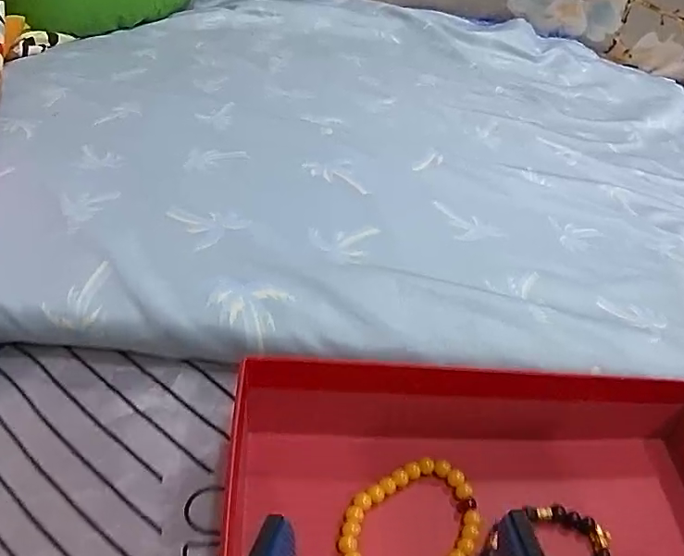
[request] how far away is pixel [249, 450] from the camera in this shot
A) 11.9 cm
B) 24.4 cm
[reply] B) 24.4 cm
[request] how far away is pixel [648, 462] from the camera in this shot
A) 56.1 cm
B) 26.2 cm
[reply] B) 26.2 cm
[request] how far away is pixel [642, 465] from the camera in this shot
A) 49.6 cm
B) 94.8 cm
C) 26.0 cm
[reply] C) 26.0 cm
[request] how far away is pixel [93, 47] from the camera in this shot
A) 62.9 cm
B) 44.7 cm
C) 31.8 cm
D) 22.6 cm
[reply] A) 62.9 cm
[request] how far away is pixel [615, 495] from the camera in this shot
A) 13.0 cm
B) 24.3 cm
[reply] B) 24.3 cm
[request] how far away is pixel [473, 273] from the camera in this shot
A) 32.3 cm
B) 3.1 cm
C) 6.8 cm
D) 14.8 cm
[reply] A) 32.3 cm
